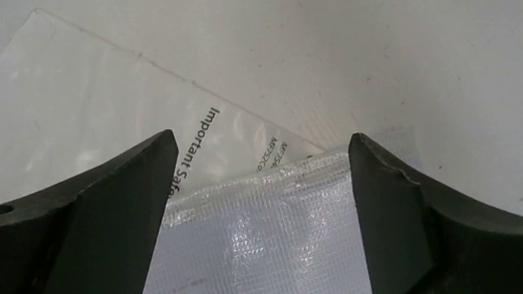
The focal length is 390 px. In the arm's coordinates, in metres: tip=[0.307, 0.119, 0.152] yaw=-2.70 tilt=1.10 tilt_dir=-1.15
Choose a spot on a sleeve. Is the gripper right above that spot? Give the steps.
Sleeve: pixel (86, 103)
Going straight down, the gripper lands at: (262, 161)
Error right in the image ~ -0.128 m
Error up in the image ~ 0.040 m
Image right, in the arm's axes = (cos(yaw), sin(yaw)) = (cos(-2.70), sin(-2.70)) = (-0.904, -0.427)
Image up, in the arm's axes = (-sin(yaw), cos(yaw)) = (0.427, -0.904)
Move = error right * image right + error up * image up = -0.128 * (-0.904, -0.427) + 0.040 * (0.427, -0.904) = (0.133, 0.018) m
New position = tip + move = (0.307, 0.119) + (0.133, 0.018) = (0.440, 0.137) m
Length of the move = sqrt(0.133**2 + 0.018**2) = 0.134 m
Lined up (within 0.02 m)? 0.134 >= 0.02, so no
